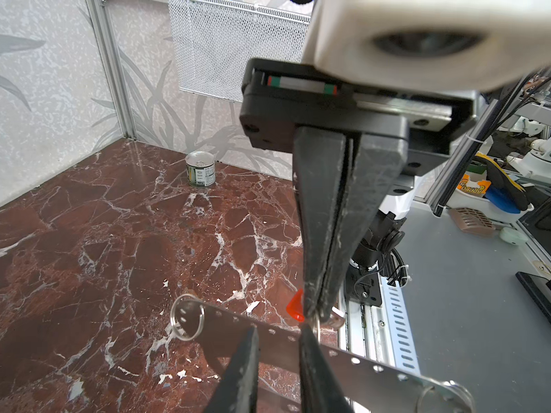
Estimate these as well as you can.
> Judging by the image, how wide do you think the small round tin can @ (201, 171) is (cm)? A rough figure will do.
7 cm
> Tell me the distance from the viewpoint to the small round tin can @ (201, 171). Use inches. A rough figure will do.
Its depth is about 23 in.
